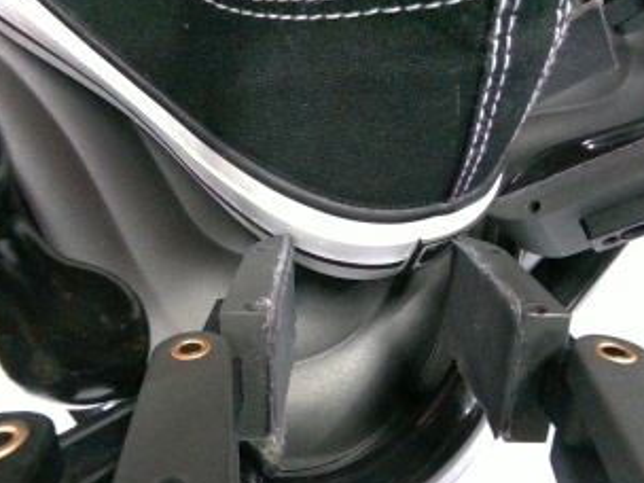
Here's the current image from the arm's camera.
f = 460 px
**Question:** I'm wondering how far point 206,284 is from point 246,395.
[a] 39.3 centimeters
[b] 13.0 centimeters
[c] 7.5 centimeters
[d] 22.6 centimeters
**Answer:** c

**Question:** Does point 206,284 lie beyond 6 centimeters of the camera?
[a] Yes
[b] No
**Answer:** a

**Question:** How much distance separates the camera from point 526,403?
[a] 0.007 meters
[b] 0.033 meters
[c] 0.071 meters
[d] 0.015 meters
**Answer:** c

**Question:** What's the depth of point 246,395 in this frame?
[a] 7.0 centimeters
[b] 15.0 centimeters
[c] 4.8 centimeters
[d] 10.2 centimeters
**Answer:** a

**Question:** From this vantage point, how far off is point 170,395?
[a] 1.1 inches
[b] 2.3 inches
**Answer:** b

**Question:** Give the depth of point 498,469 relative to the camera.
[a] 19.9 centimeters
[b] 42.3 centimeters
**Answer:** a

